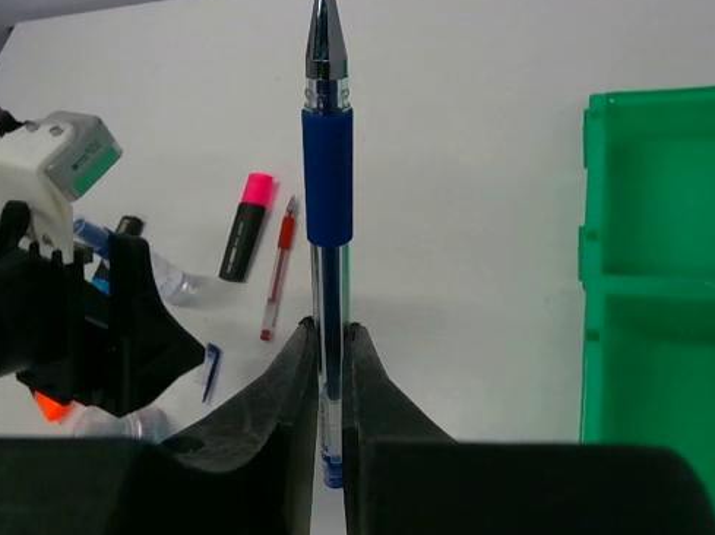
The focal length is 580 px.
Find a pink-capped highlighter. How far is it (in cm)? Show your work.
Location: (247, 227)
Edge pixels: (228, 281), (266, 174)
Apparent size = √((266 - 228)² + (281 - 174)²) = 114 px
Real size ≈ 10.7 cm
Distance = focal length × real size / apparent size = 580 × 10.7 / 114 = 54.4 cm
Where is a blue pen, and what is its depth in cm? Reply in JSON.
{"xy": [329, 168], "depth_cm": 12.1}
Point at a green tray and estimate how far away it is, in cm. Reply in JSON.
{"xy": [689, 287], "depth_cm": 30.6}
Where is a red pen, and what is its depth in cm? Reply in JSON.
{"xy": [277, 272], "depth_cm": 49.9}
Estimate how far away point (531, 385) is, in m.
0.394
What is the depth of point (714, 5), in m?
0.469
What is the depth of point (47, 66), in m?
0.765
